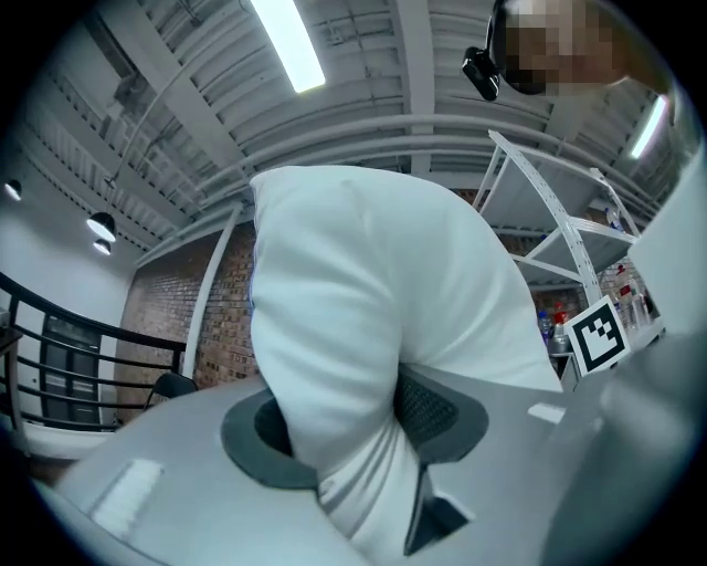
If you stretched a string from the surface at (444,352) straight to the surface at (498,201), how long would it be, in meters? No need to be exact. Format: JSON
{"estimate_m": 1.13}
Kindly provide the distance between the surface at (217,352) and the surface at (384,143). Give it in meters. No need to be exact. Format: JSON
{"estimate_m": 2.20}
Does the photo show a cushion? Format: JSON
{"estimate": true}
